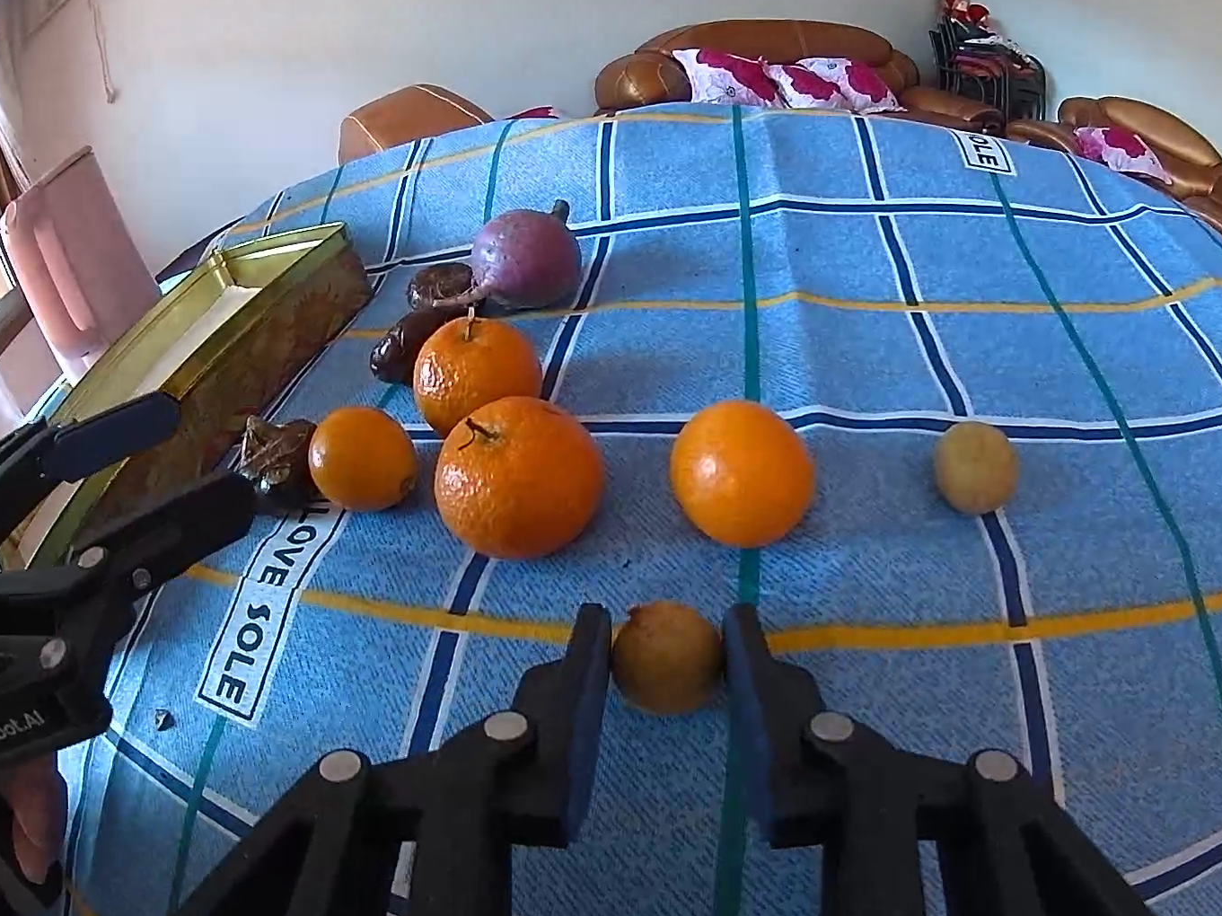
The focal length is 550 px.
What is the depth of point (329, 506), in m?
0.180
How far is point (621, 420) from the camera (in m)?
0.191
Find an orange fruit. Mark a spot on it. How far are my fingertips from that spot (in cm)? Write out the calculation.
Where the fingertips would meet: pixel (666, 631), depth ≈ 12.9 cm
Orange fruit: pixel (742, 474), depth ≈ 13.5 cm
Forward = object depth - fingertip depth = 13.5 - 12.9 = 0.6 cm
Right of the fingertips ≈ 1.9 cm
Down from the fingertips ≈ -3.8 cm
Total distance = sqrt(forward^2 + right^2 + down^2) = sqrt(0.6^2 + 1.9^2 + (-3.8)^2) = 4.3 cm
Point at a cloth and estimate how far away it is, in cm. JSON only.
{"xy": [902, 259], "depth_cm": 23.7}
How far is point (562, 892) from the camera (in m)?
0.093
